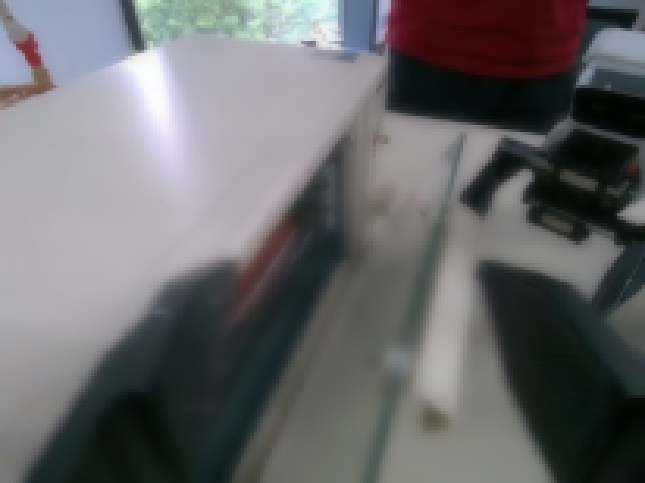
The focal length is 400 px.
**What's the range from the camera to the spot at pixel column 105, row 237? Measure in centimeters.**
14.8

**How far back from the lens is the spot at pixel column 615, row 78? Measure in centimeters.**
18.1

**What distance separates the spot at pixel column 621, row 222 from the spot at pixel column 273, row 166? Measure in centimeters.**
19.7

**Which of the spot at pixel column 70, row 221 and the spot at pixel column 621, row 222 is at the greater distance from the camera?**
spot at pixel column 621, row 222

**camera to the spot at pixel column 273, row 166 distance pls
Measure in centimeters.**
18.5

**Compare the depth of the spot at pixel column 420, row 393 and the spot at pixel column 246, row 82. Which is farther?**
spot at pixel column 246, row 82

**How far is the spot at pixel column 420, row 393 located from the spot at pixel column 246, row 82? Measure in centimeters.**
22.3

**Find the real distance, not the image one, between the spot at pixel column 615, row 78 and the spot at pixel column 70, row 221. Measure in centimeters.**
24.4

